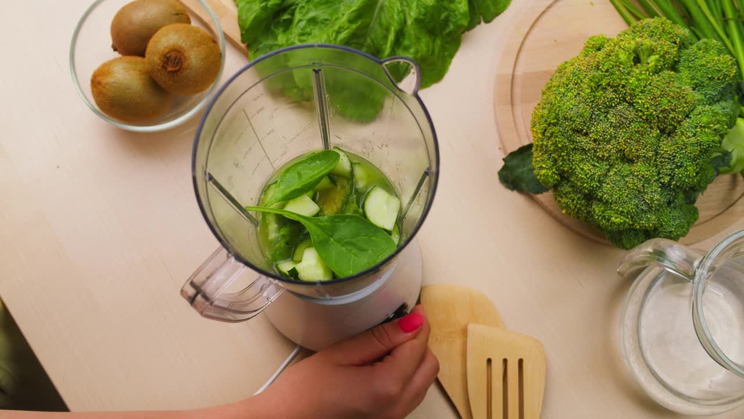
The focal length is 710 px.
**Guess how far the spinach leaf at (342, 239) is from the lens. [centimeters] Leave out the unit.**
50.2

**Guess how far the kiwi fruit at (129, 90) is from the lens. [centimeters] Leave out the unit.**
61.0

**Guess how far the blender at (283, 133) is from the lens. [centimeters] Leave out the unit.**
59.2

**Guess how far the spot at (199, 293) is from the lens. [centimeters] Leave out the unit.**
46.1

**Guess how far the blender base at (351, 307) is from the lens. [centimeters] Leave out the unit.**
57.4

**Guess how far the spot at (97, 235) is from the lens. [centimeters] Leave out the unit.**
64.9

